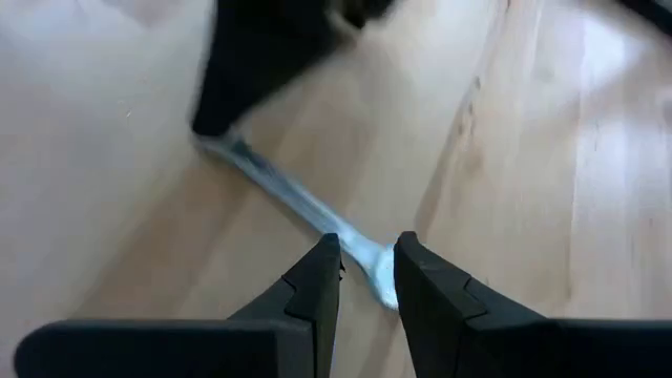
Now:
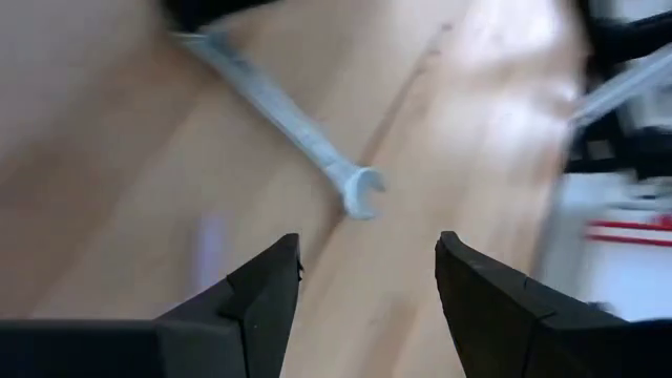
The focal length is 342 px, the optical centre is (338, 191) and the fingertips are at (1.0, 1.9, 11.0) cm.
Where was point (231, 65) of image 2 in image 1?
[255, 168]
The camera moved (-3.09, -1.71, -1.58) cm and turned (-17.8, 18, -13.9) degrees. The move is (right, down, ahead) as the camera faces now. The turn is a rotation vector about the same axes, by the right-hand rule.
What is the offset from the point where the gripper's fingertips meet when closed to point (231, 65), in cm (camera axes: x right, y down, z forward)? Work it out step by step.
Match in image 1: (255, 168)
Lens distortion: small
Corrected for the turn = (255, 168) rotated by (17.8, -18, 13.9) degrees = (139, 3)
Disparity in x = 139 − 231 = -92 px
Pixels from centre = 139 − 338 = -199 px
Depth = (focal length × move right − pixels from centre × move ahead) / disparity = (342 × (-3.09) − (-199) × (-1.58)) / (-92) = (-1056.78 − 314.42) / (-92) = -1371.2 / (-92) = 14.9 cm
Right of the camera = (x − centre x) × depth / focal length = (231 − 338) × 14.9 / 342 = -4.7 cm
Down from the camera = (y − centre y) × depth / focal length = (65 − 191) × 14.9 / 342 = -5.5 cm
Offset = (right, down, depth) − fingertips = (-4.7, -5.5, 14.9) − (1.0, 1.9, 11.0) = (-5.7, -7.4, 3.9) cm
If I closed now, would that point be between the fingertips? no
